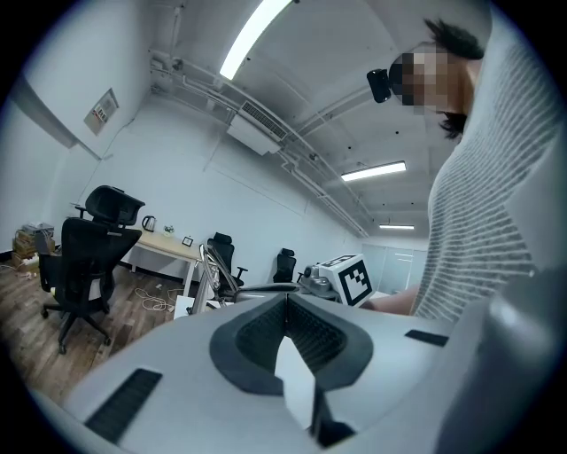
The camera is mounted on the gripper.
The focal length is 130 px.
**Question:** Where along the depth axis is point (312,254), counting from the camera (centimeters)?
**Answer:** About 384.1 cm from the camera.

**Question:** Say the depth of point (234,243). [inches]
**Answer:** The camera is 98.3 in from point (234,243).

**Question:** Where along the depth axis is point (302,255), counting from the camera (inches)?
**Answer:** Point (302,255) sits about 141.6 in away.

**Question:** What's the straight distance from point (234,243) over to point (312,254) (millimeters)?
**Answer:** Approximately 2292 mm.

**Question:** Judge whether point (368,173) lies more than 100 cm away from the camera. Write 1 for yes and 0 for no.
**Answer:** 1

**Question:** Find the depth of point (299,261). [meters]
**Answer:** It's roughly 3.526 m from the lens.

